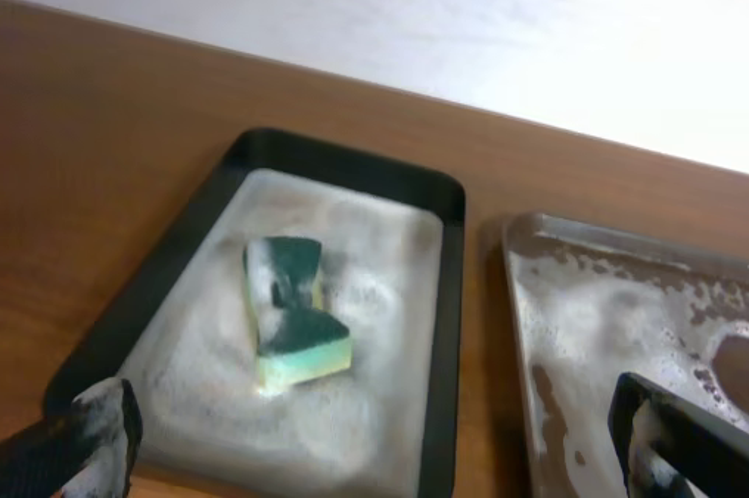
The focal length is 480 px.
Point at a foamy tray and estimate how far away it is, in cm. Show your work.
Location: (350, 436)
Edge pixels: (113, 301), (459, 325)
Apparent span = √((459 − 113)² + (325 − 301)²) = 347 px
Actual span ≈ 20.6 cm
Distance from the camera = focal length × actual span / apparent span = 480 × 20.6 / 347 = 28.5 cm
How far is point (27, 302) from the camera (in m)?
0.286
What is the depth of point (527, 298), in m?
0.367
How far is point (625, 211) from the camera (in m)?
0.491
